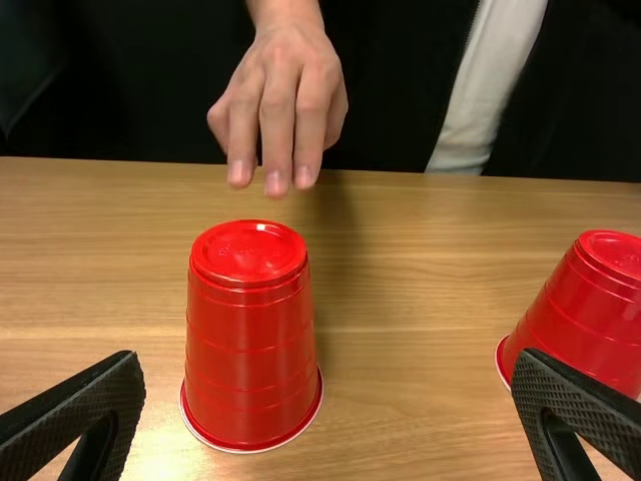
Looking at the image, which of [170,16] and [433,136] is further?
[433,136]

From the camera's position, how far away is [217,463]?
0.222 metres

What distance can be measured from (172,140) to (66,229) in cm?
26.5

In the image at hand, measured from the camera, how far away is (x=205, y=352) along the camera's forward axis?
0.211 m

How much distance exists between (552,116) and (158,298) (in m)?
0.679

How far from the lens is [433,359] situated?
11.95 inches

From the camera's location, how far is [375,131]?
0.641 meters

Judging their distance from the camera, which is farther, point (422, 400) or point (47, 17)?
point (47, 17)

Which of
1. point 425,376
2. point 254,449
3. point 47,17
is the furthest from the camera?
point 47,17

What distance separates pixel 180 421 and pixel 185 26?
532 millimetres

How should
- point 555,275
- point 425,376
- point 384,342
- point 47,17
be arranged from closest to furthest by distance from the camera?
1. point 555,275
2. point 425,376
3. point 384,342
4. point 47,17

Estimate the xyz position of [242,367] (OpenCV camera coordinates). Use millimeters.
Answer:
(-43, 69, 209)

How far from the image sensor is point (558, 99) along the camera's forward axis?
0.651m

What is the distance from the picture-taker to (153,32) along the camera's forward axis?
0.555 m

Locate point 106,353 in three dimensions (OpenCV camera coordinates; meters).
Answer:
(-0.158, 0.083, 0.282)

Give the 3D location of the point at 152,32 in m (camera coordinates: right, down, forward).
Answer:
(-0.245, -0.295, 0.554)

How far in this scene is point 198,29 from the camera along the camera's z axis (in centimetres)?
55.8

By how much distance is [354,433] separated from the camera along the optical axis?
245 millimetres

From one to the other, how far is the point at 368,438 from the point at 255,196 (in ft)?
1.146

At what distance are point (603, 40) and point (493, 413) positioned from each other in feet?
2.124

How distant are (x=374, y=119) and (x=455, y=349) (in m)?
0.424

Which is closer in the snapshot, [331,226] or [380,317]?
[380,317]

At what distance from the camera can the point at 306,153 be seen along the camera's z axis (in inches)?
8.91
